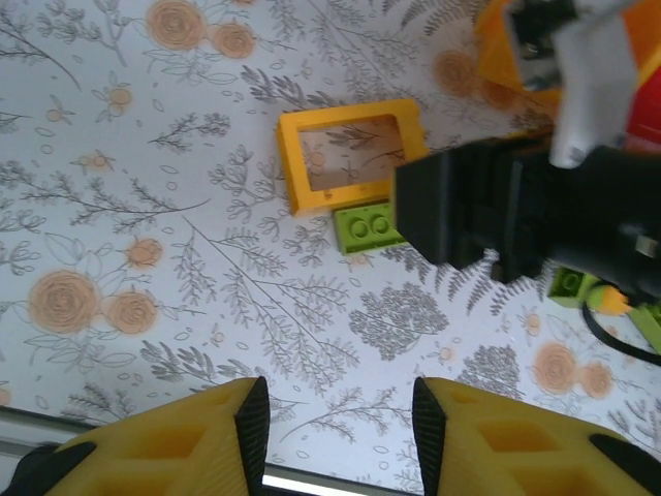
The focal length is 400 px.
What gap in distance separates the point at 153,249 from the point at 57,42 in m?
0.151

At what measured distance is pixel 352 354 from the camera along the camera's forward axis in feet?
0.943

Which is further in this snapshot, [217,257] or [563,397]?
[563,397]

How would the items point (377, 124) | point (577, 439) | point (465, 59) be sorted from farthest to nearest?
point (465, 59) > point (377, 124) > point (577, 439)

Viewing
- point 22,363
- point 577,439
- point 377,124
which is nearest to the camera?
point 577,439

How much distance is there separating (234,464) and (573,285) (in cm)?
31.5

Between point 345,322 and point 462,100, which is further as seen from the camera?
point 462,100

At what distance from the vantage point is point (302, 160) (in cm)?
25.9

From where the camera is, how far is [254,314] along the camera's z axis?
0.275 meters

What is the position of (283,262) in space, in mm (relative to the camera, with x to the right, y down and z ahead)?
(-35, 10, 283)

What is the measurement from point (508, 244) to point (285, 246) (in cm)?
15.7

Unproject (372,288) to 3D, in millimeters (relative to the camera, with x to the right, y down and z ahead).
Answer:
(28, 29, 295)

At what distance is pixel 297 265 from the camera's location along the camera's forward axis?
0.935ft

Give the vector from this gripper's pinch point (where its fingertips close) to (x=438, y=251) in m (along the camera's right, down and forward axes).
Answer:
(0.050, -0.033, 0.108)

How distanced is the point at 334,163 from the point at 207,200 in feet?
0.311

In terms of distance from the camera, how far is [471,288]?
312 mm

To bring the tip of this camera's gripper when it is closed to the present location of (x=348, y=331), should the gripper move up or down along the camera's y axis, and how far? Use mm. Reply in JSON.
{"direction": "down", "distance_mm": 25}

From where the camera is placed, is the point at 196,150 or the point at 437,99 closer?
the point at 196,150

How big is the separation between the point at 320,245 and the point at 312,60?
0.140m

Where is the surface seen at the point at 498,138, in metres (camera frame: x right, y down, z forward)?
(0.073, -0.049, 0.177)

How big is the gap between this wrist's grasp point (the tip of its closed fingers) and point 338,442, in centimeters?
21.1

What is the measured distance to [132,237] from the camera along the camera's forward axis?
0.863 feet

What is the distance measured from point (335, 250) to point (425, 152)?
0.306 feet

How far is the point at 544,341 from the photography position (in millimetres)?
322

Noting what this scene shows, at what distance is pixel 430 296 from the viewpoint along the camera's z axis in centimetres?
30.4

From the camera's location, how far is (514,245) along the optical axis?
0.558 ft

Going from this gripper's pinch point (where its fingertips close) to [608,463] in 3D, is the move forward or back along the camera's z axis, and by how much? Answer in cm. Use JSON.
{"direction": "back", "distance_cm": 3.8}
